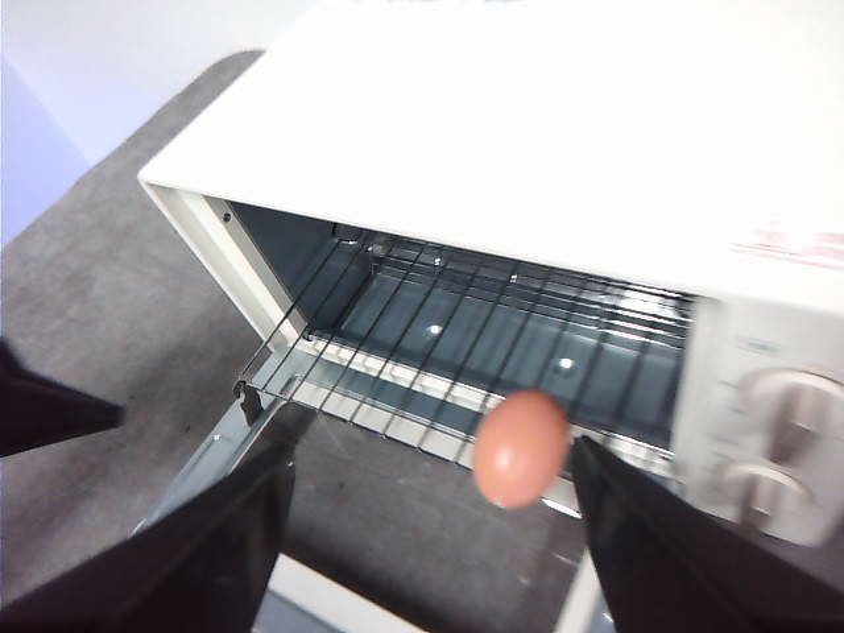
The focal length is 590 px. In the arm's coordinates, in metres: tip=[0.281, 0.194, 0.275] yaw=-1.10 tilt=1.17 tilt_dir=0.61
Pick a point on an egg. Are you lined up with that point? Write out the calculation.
Egg: pixel (521, 450)
Spot straight below the gripper: (487, 551)
Gap right in the picture ≈ 0.000 m
Gap up in the picture ≈ 0.092 m
Picture right, in the arm's axes = (cos(yaw), sin(yaw)) = (cos(-1.10), sin(-1.10)) = (0.454, -0.891)
Picture up, in the arm's axes = (-sin(yaw), cos(yaw)) = (0.891, 0.454)
Move = gap right × picture right + gap up × picture up = 0.000 × (0.454, -0.891) + 0.092 × (0.891, 0.454) = (0.082, 0.042) m
New position = tip + move = (0.281, 0.194) + (0.082, 0.042) = (0.363, 0.236) m
Length of the move = √(0.082² + 0.042²) = 0.092 m
Lined up (within 0.02 m)? 0.092 ≥ 0.02, so no
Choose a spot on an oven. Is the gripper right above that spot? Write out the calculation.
Oven: pixel (554, 147)
Spot straight below the gripper: (487, 551)
Gap right in the picture ≈ 0.041 m
Gap up in the picture ≈ 0.163 m
Picture right, in the arm's axes = (cos(yaw), sin(yaw)) = (cos(-1.10), sin(-1.10)) = (0.454, -0.891)
Picture up, in the arm's axes = (-sin(yaw), cos(yaw)) = (0.891, 0.454)
Move = gap right × picture right + gap up × picture up = 0.041 × (0.454, -0.891) + 0.163 × (0.891, 0.454) = (0.164, 0.037) m
New position = tip + move = (0.281, 0.194) + (0.164, 0.037) = (0.445, 0.231) m
Length of the move = √(0.164² + 0.037²) = 0.168 m
Lined up (within 0.02 m)? 0.168 ≥ 0.02, so no
